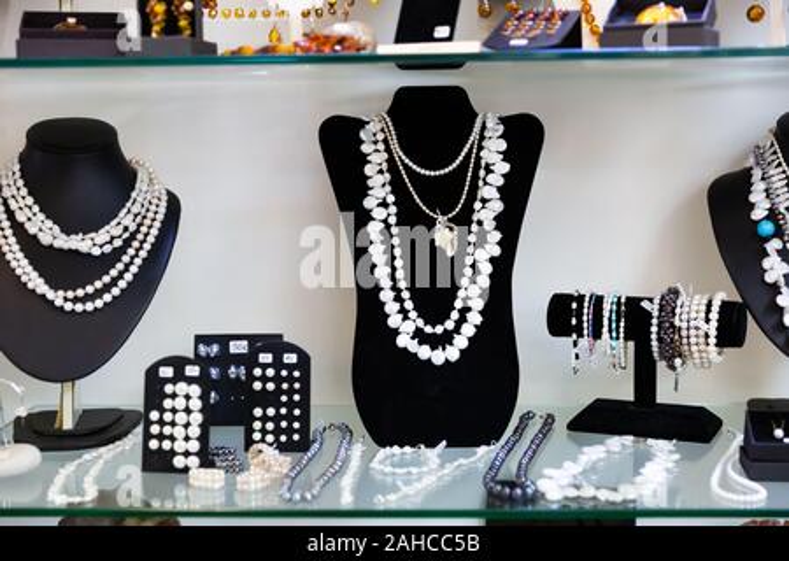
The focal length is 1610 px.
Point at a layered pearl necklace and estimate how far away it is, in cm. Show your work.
Location: (444, 241)
Edge pixels: (386, 118), (435, 365)
Apparent size = √((435 − 386)² + (365 − 118)²) = 252 px
True size ≈ 24.1 cm
Distance = focal length × true size / apparent size = 1610 × 24.1 / 252 = 154.0 cm
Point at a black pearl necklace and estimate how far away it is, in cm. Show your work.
Location: (521, 479)
Edge pixels: (500, 502), (547, 414)
Apparent size = √((547 − 500)² + (502 − 414)²) = 100 px
True size ≈ 9.0 cm
Distance = focal length × true size / apparent size = 1610 × 9.0 / 100 = 144.9 cm
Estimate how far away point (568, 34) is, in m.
1.439
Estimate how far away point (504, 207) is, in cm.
153.4
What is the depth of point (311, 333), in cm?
168.0
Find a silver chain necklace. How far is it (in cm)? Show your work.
Location: (440, 220)
Edge pixels: (384, 113), (456, 249)
Apparent size = √((456 − 384)² + (249 − 113)²) = 154 px
True size ≈ 14.8 cm
Distance = focal length × true size / apparent size = 1610 × 14.8 / 154 = 154.7 cm
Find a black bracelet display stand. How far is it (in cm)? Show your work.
Location: (644, 376)
Edge pixels: (547, 321), (721, 421)
Apparent size = √((721 − 547)² + (421 − 321)²) = 201 px
True size ≈ 19.5 cm
Distance = focal length × true size / apparent size = 1610 × 19.5 / 201 = 156.2 cm
